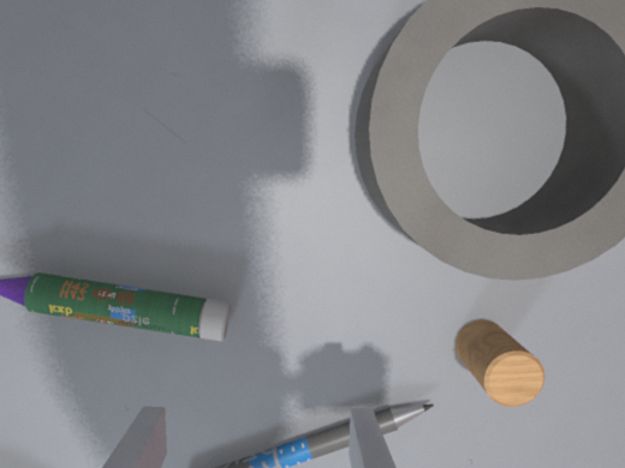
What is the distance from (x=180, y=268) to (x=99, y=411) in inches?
3.39

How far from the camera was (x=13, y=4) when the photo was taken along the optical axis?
20.8 centimetres

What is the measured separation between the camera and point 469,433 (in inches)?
9.57

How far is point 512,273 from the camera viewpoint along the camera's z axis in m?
0.181

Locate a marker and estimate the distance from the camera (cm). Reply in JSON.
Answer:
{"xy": [290, 454], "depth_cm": 23.2}

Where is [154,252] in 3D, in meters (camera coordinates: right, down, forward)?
(-0.074, 0.009, 0.226)

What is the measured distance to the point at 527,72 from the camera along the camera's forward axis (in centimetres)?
21.7

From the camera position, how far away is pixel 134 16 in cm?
21.0

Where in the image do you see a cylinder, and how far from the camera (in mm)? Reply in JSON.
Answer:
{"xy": [500, 364], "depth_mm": 194}

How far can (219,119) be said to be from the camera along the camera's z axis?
8.55 inches

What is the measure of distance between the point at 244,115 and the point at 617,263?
0.605 feet

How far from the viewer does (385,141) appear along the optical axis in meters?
0.173

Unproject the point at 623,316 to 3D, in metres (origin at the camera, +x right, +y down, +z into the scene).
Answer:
(0.148, 0.040, 0.235)

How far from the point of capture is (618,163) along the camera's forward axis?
18.1cm
